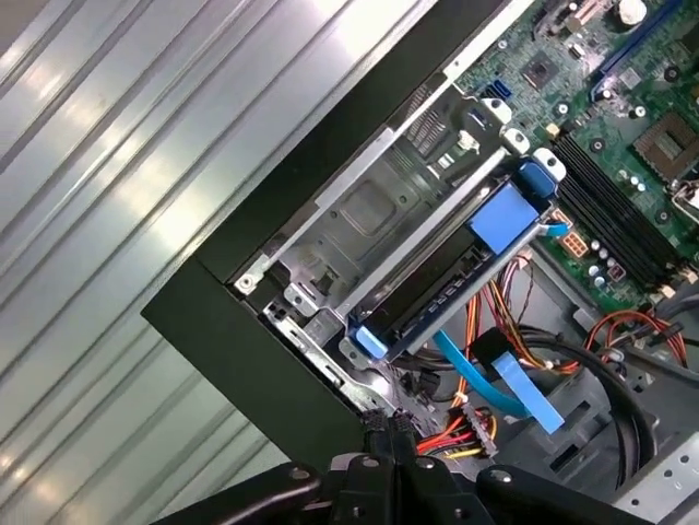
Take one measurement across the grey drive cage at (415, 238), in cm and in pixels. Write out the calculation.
Real size ≈ 13.7 cm
Edge pixels: (304, 353), (520, 131)
Size in the image = √((520 − 304)² + (353 − 131)²) = 310 px
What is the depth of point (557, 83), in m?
0.321
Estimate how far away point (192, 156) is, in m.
0.349
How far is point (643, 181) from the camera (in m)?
0.324
